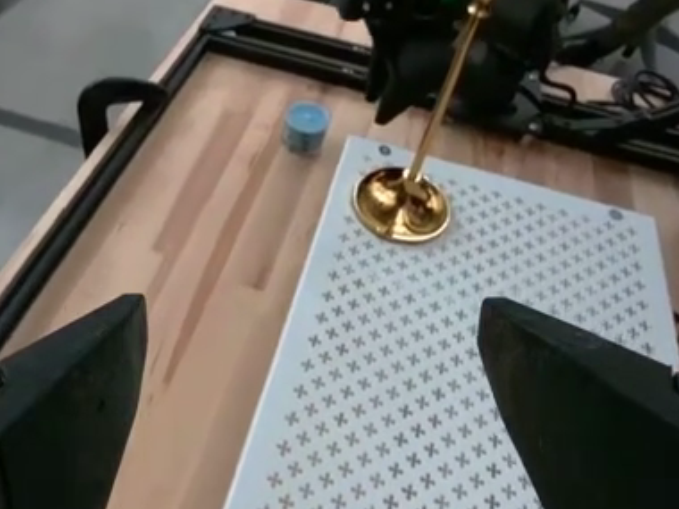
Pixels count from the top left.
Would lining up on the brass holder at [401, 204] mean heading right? Yes.
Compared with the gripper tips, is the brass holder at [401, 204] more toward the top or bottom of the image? Top.
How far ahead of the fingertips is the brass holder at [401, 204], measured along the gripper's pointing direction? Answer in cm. About 27.7 cm.
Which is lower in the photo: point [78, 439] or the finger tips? Point [78, 439].
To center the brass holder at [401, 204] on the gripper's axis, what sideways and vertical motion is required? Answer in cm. Right: 7.8 cm; down: 5.9 cm.
